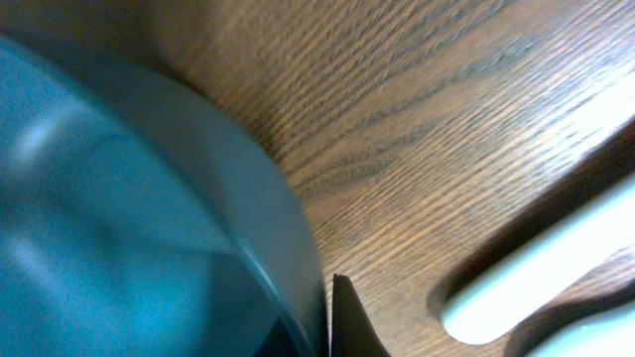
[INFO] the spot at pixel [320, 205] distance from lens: 0.118 m
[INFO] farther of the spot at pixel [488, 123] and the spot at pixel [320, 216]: The spot at pixel [320, 216]
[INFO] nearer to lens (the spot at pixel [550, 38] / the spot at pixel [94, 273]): The spot at pixel [550, 38]
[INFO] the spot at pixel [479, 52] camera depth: 0.091 m
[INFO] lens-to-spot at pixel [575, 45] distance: 0.086 m
